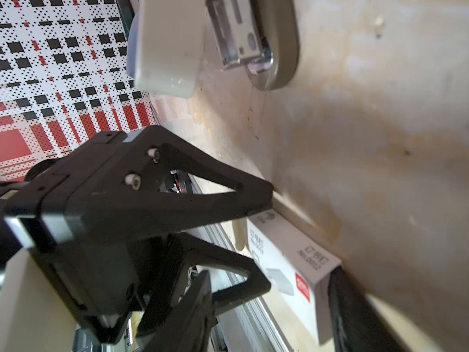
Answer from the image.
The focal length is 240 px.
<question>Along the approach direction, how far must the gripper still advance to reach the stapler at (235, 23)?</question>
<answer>2.2 centimetres</answer>
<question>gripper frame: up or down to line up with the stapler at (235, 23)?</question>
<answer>up</answer>
